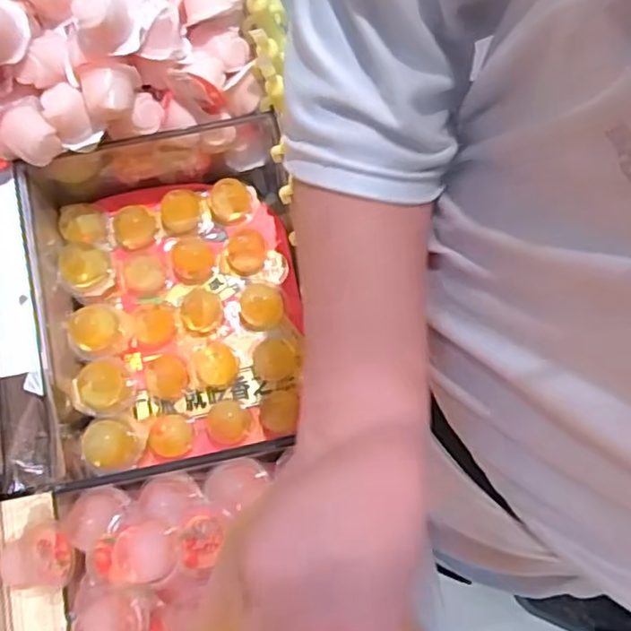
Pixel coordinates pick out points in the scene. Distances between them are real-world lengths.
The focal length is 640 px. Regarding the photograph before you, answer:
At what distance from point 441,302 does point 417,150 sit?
0.253 feet

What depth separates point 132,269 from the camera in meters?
0.64

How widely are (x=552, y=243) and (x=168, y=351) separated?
479 mm

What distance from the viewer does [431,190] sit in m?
0.32

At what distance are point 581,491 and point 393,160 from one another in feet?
0.56

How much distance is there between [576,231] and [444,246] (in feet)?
0.31

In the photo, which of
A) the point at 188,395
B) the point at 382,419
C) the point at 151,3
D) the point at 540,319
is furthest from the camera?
the point at 188,395

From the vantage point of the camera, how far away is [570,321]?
252 mm

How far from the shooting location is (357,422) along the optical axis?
0.30 m

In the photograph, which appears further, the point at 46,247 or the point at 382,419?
the point at 46,247

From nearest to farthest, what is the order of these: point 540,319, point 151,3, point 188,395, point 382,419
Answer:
point 540,319, point 382,419, point 151,3, point 188,395

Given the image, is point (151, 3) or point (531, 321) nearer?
point (531, 321)

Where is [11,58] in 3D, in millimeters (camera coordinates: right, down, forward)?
(-262, -221, 551)

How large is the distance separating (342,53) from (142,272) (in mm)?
407

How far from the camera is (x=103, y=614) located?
1.508 feet

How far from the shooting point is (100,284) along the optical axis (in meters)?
0.62

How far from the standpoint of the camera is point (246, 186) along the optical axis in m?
0.69

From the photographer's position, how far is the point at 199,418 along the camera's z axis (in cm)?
63.6

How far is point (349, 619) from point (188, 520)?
24.8 centimetres

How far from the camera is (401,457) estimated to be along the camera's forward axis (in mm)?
296

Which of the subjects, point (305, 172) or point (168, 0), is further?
point (168, 0)

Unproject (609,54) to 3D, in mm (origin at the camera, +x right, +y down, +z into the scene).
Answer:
(92, -82, 201)

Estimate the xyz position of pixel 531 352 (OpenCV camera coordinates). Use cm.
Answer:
(9.2, 1.6, 27.4)
